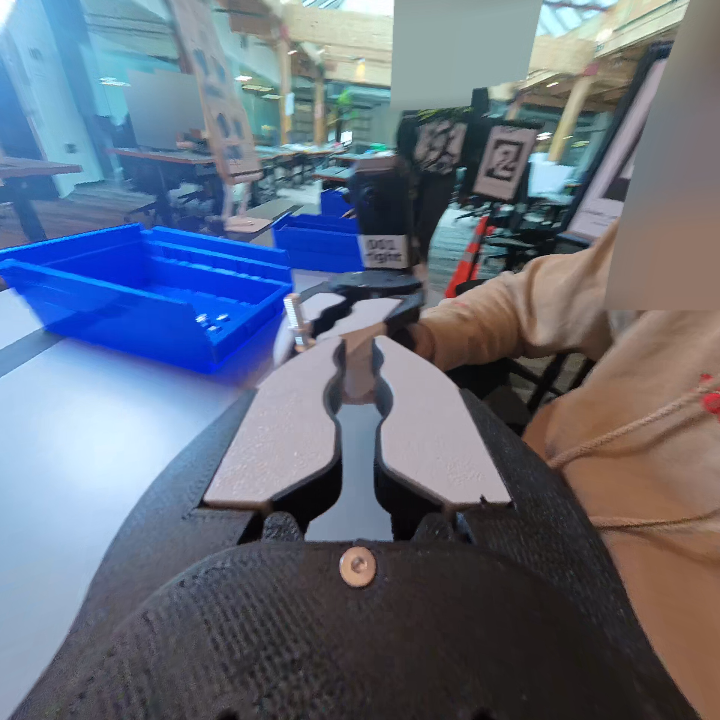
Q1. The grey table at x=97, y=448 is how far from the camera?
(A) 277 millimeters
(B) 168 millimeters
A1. A

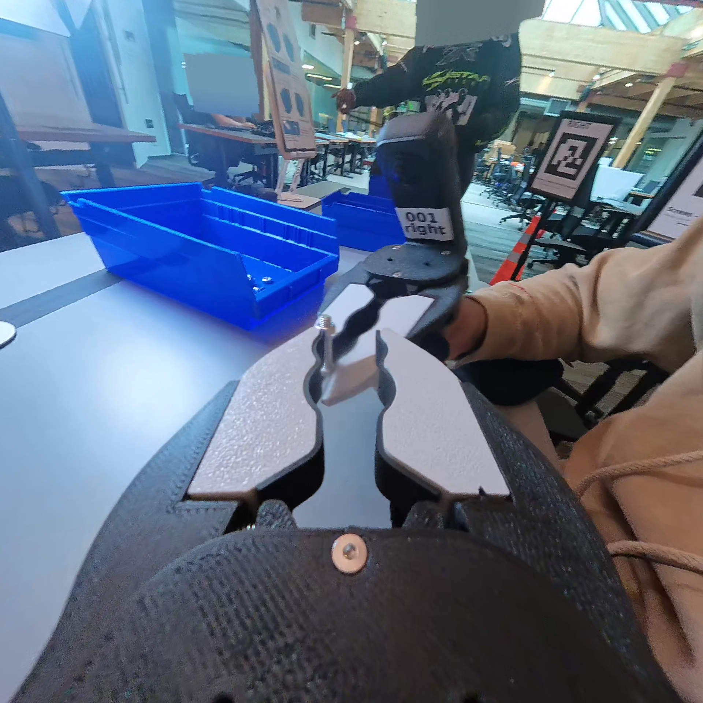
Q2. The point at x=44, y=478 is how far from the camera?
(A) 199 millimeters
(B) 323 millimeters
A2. A

